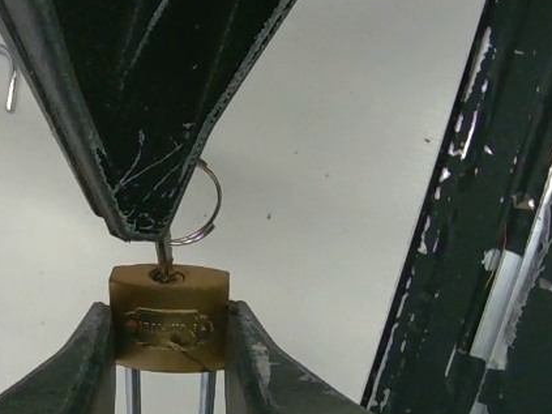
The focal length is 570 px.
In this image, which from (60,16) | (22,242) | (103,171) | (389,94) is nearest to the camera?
(60,16)

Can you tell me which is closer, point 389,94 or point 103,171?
point 103,171

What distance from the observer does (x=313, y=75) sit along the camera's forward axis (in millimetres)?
417

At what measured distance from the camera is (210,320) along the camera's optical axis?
136mm

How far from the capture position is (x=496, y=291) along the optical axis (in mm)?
376

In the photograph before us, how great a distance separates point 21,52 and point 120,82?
18 millimetres

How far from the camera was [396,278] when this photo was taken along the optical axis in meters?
0.395

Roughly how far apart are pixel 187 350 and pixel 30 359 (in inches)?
15.48

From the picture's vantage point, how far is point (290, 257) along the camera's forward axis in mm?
413

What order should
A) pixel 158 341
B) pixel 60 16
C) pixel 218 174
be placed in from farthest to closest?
pixel 218 174 → pixel 158 341 → pixel 60 16

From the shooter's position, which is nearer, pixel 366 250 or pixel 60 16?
pixel 60 16

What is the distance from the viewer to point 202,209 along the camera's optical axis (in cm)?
43.2

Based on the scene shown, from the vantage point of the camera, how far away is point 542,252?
37.0 centimetres

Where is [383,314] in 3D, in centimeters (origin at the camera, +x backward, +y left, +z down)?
(-39.5, -7.0, 7.3)

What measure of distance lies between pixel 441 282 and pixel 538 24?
16.9 cm

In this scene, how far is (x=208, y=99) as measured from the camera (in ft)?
0.383

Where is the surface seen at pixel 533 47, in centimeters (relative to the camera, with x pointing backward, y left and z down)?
(-38.1, -15.4, -9.7)

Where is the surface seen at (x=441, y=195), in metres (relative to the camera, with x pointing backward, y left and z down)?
(-0.390, -0.105, -0.007)

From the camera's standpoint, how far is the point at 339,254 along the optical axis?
0.405 m

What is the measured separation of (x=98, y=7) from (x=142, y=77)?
0.016 metres

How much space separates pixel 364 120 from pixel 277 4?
302 millimetres

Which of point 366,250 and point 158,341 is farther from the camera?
point 366,250
